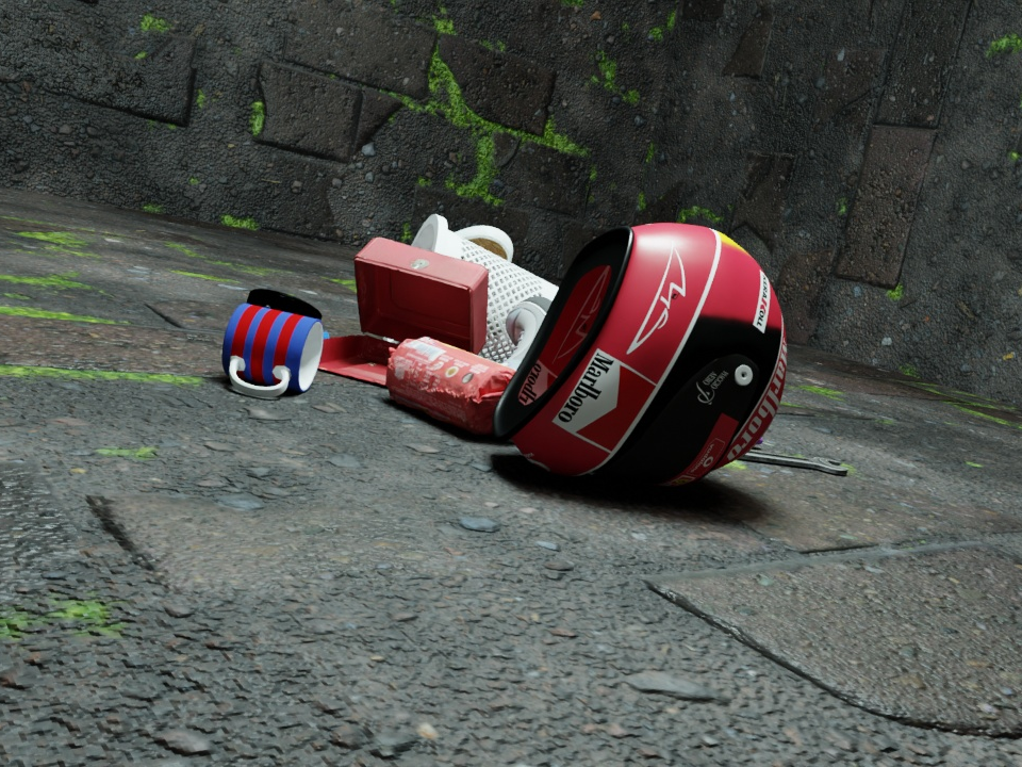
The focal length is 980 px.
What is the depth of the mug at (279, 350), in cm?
96.1
